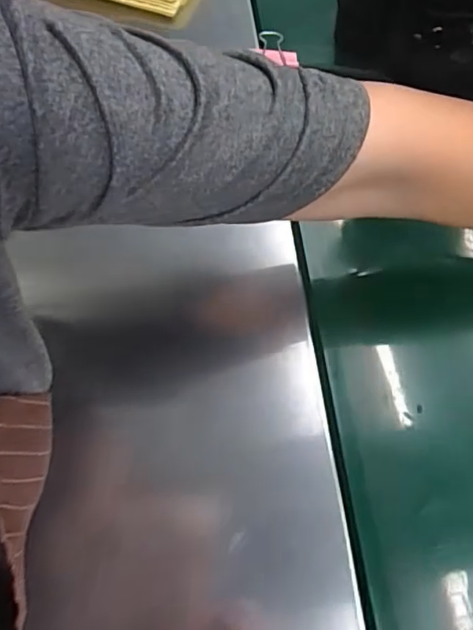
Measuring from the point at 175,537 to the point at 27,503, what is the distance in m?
0.37

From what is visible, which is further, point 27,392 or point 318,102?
point 27,392

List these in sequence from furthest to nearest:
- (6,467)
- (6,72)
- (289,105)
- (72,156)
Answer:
(6,467) → (289,105) → (72,156) → (6,72)

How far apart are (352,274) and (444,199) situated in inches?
8.05

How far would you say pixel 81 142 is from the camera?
205 millimetres

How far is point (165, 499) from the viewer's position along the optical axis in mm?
708

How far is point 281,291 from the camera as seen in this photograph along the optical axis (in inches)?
19.83

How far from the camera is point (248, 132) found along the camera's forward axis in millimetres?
230

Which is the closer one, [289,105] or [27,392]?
[289,105]

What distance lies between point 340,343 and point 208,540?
0.26 meters

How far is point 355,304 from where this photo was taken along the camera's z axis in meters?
0.51

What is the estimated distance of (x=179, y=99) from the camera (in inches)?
8.51

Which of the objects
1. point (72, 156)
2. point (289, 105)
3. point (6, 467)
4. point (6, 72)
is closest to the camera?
point (6, 72)

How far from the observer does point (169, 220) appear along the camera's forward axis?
0.27 meters

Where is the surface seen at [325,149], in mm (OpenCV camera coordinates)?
(43, -82, 248)

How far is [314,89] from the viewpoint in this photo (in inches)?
9.53

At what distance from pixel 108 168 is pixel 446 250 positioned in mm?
341

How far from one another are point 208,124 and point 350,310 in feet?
1.05

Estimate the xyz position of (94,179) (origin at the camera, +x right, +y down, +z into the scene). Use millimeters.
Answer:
(-53, -57, 220)

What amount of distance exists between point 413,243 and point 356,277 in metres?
0.06

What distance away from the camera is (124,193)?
22.9cm

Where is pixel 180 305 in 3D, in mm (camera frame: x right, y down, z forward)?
(-43, -20, 510)
